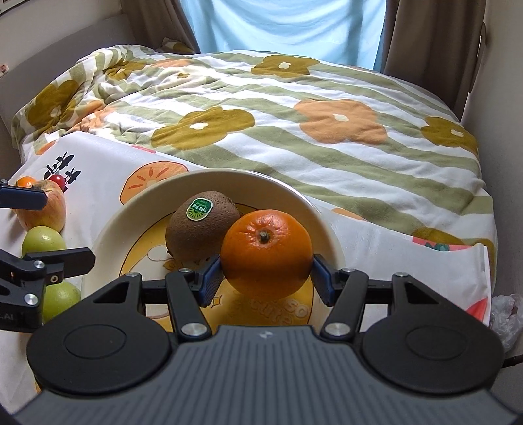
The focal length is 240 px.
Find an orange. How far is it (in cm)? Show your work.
Position in the image: (265, 256)
Edge pixels: (220, 255), (312, 255)
Size in the image = 312 - 220 = 92 px
Physical size ≈ 4.8 cm
Distance = focal length · physical size / size in the image = 240 · 4.8 / 92 = 12.5 cm
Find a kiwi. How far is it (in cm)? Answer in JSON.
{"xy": [189, 239], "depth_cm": 17.0}
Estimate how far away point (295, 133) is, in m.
0.608
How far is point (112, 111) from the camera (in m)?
0.830
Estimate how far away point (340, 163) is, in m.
0.544
